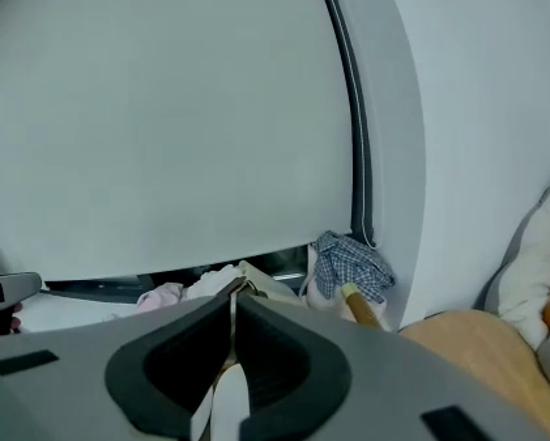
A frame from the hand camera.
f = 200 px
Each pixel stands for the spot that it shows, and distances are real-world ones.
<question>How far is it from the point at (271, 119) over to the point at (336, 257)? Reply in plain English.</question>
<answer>About 17.8 inches apart.</answer>
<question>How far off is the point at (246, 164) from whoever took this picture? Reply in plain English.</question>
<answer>It's about 22.9 inches away.</answer>
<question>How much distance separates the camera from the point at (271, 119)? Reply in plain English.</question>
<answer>Depth: 21.2 inches.</answer>
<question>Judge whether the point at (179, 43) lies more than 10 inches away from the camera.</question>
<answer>yes</answer>
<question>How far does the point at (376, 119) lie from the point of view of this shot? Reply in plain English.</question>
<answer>19.5 inches from the camera.</answer>
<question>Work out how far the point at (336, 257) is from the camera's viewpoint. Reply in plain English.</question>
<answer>It's 23.5 inches away.</answer>
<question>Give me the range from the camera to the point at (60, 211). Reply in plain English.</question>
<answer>About 20.0 inches from the camera.</answer>
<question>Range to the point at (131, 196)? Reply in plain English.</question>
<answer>Somewhere near 21.7 inches.</answer>
